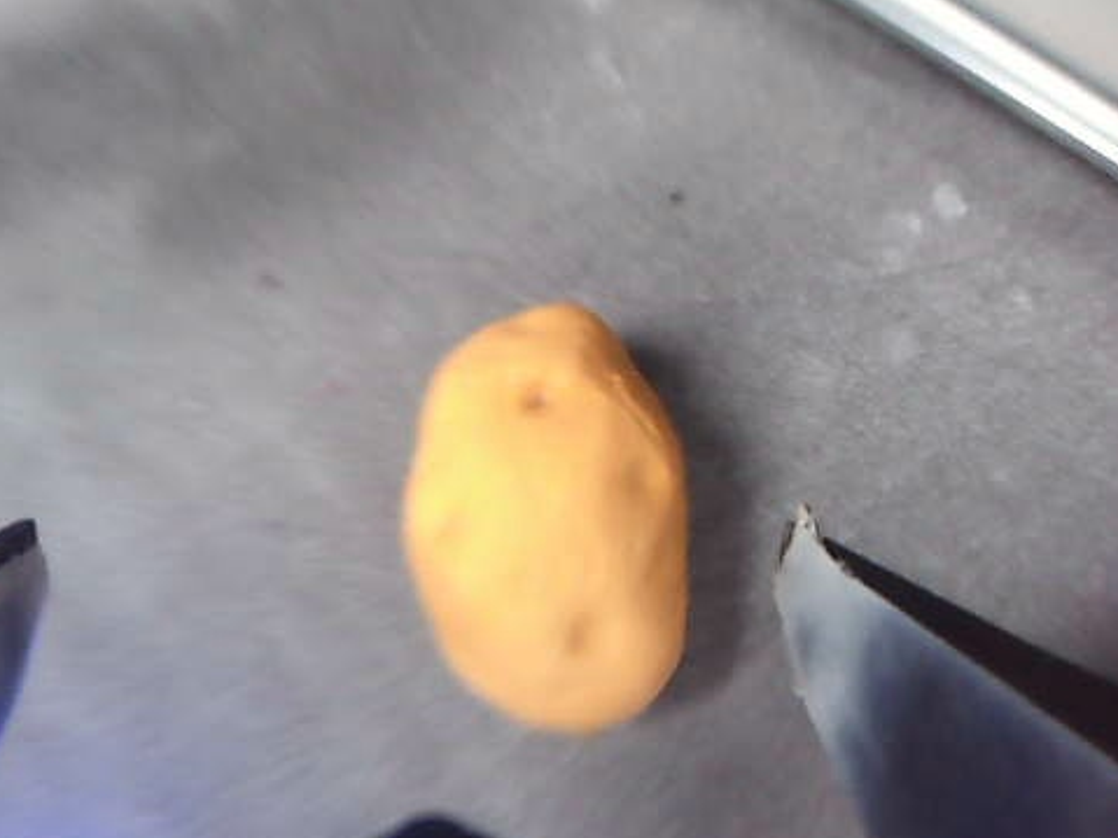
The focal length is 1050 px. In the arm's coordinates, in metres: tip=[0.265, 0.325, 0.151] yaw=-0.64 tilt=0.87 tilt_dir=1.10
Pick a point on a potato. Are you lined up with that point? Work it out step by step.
Potato: pixel (549, 514)
Spot straight below the gripper: (498, 684)
Gap right in the image ≈ 0.013 m
Gap up in the image ≈ 0.030 m
Image right, in the arm's axes = (cos(yaw), sin(yaw)) = (cos(-0.64), sin(-0.64)) = (0.802, -0.597)
Image up, in the arm's axes = (-sin(yaw), cos(yaw)) = (0.597, 0.802)
Move = gap right × image right + gap up × image up = 0.013 × (0.802, -0.597) + 0.030 × (0.597, 0.802) = (0.028, 0.016) m
Goal = tip + move = (0.265, 0.325) + (0.028, 0.016) = (0.293, 0.341) m
Length of the move = √(0.028² + 0.016²) = 0.032 m
Lined up (within 0.02 m)? 0.032 ≥ 0.02, so no
